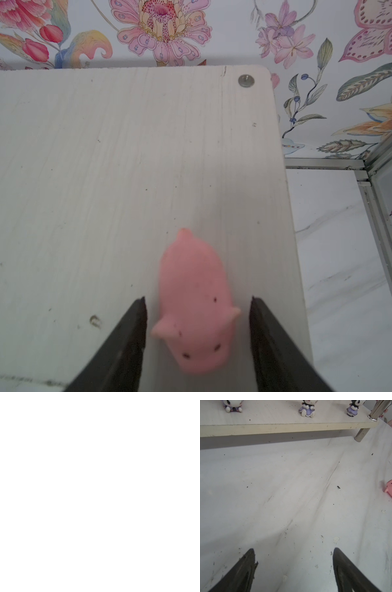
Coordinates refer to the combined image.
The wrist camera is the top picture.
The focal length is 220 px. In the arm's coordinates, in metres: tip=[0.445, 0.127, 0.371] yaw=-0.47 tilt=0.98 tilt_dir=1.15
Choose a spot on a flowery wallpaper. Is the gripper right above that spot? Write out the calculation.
Flowery wallpaper: at (159, 30)
Spot straight below the gripper: (194, 310)
Gap right in the picture ≈ -0.060 m
Gap up in the picture ≈ 0.368 m
Picture right, in the arm's axes = (cos(yaw), sin(yaw)) = (cos(-0.47), sin(-0.47)) = (0.892, -0.453)
Picture up, in the arm's axes = (-sin(yaw), cos(yaw)) = (0.453, 0.892)
Move = gap right · picture right + gap up · picture up = -0.060 · (0.892, -0.453) + 0.368 · (0.453, 0.892) = (0.113, 0.355) m
Target = tip + move = (0.445, 0.127) + (0.113, 0.355) = (0.558, 0.482) m
Distance to move = √(0.113² + 0.355²) = 0.373 m
Lined up (within 0.02 m)? 0.373 ≥ 0.02, so no
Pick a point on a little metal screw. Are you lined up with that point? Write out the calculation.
Little metal screw: at (246, 80)
Spot straight below the gripper: (194, 310)
Gap right in the picture ≈ 0.041 m
Gap up in the picture ≈ 0.147 m
Picture right, in the arm's axes = (cos(yaw), sin(yaw)) = (cos(-0.47), sin(-0.47)) = (0.892, -0.453)
Picture up, in the arm's axes = (-sin(yaw), cos(yaw)) = (0.453, 0.892)
Move = gap right · picture right + gap up · picture up = 0.041 · (0.892, -0.453) + 0.147 · (0.453, 0.892) = (0.103, 0.113) m
Target = tip + move = (0.445, 0.127) + (0.103, 0.113) = (0.548, 0.240) m
Distance to move = √(0.103² + 0.113²) = 0.153 m
Lined up (within 0.02 m)? 0.153 ≥ 0.02, so no
